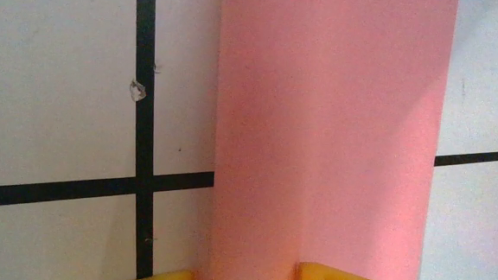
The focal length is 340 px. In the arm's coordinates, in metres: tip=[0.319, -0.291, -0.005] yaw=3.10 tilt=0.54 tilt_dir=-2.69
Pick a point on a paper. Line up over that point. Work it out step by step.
Paper: at (339, 116)
Where the gripper would land: (238, 277)
Offset right in the picture ≈ 0.023 m
Offset up in the picture ≈ 0.044 m
Picture right, in the arm's axes = (cos(yaw), sin(yaw)) = (cos(3.10), sin(3.10)) = (-0.999, 0.042)
Picture up, in the arm's axes = (-sin(yaw), cos(yaw)) = (-0.042, -0.999)
Move = offset right × picture right + offset up × picture up = 0.023 × (-0.999, 0.042) + 0.044 × (-0.042, -0.999) = (-0.025, -0.043) m
Goal = tip + move = (0.319, -0.291) + (-0.025, -0.043) = (0.294, -0.334) m
Length of the move = √((-0.025)² + (-0.043)²) = 0.050 m
Already lined up (within 0.02 m)? 0.050 ≥ 0.02, so no
